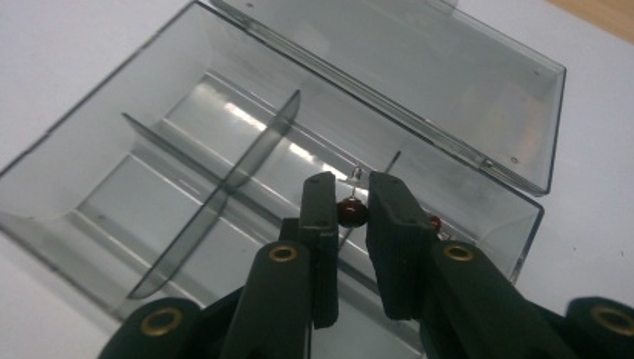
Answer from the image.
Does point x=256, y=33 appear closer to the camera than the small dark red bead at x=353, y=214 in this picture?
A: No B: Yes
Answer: A
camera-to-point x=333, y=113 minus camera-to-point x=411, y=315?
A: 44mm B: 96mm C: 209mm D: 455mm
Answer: B
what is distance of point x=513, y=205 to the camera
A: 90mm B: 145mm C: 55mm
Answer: B
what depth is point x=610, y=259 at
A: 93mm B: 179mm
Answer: B
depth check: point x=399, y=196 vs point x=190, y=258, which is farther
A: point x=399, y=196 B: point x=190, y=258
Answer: B
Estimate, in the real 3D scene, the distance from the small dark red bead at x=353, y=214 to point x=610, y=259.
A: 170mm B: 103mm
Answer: A
